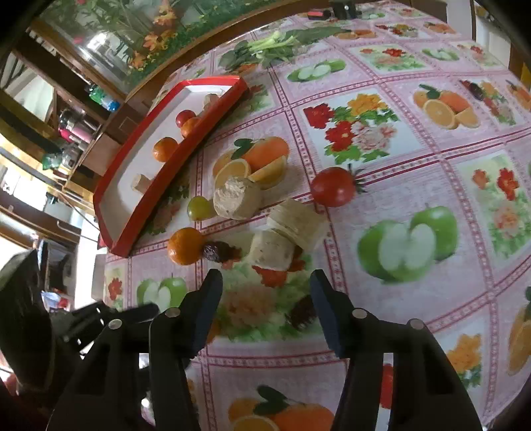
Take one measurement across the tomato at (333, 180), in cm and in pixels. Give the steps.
Physical size ≈ 2.8 cm
Edge pixels: (328, 167), (343, 205)
Size in pixels = √((343 - 328)² + (205 - 167)²) = 41 px
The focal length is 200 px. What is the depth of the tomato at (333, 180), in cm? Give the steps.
Distance from the camera = focal length × physical size / size in pixels = 200 × 2.8 / 41 = 13.7 cm
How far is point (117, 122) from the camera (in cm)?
98.0
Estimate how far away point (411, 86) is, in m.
0.15
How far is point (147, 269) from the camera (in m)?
0.21
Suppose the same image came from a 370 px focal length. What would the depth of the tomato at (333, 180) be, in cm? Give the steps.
Distance from the camera = focal length × physical size / size in pixels = 370 × 2.8 / 41 = 25.3 cm
